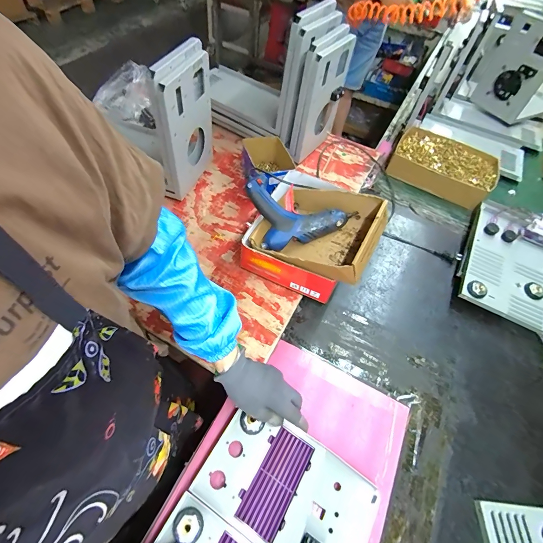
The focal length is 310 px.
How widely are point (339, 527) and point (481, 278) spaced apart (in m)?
0.573

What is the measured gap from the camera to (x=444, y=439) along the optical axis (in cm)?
54.0

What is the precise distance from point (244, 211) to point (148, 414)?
0.546 metres

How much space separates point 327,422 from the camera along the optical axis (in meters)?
0.518

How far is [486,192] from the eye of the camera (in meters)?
0.838

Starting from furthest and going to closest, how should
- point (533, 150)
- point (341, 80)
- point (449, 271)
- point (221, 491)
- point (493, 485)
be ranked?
point (533, 150), point (341, 80), point (449, 271), point (493, 485), point (221, 491)

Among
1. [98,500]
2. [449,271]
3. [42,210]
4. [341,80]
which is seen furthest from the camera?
[341,80]

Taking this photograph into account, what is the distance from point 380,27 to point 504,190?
1355 mm

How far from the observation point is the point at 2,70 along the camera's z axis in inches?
6.80

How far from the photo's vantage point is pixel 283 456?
0.484m

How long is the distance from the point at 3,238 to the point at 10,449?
131 mm

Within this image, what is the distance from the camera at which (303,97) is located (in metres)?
0.759

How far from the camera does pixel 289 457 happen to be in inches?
19.05

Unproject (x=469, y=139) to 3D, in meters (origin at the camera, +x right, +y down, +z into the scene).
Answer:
(0.690, -0.463, 1.105)

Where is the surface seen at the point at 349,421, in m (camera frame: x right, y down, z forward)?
(0.128, 0.249, 0.525)

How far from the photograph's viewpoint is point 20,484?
20.4cm

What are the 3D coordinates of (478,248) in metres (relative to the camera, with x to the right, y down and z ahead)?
(0.486, -0.056, 0.749)

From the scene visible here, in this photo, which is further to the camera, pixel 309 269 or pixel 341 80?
pixel 341 80

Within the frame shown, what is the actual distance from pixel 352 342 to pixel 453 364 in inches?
7.69

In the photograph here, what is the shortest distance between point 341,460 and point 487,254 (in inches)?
22.79

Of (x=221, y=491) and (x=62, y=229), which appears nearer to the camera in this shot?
(x=62, y=229)

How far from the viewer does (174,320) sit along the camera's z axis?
412 mm

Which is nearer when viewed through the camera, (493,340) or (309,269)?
(309,269)
